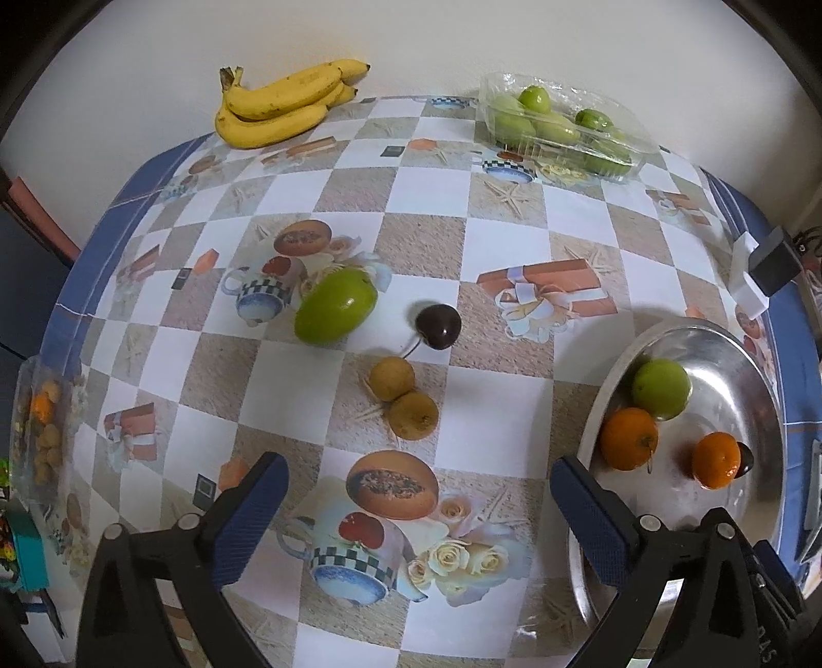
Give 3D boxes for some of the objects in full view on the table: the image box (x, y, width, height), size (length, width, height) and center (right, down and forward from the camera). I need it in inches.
- dark cherry: [415, 304, 47, 46], [1.1, 0.9, 0.7], [0.7, -0.1, 7.5] in

